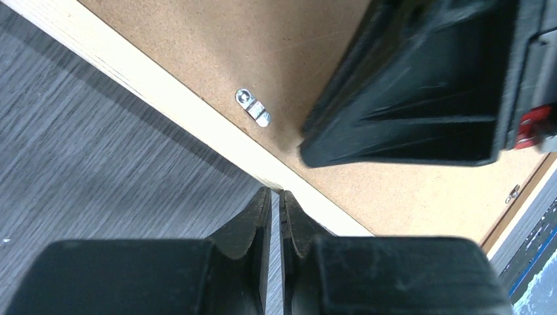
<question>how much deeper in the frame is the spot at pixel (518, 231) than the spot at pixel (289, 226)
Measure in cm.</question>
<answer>27</answer>
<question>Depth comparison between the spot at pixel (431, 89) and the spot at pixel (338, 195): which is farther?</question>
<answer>spot at pixel (338, 195)</answer>
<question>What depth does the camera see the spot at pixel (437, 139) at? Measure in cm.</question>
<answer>12</answer>
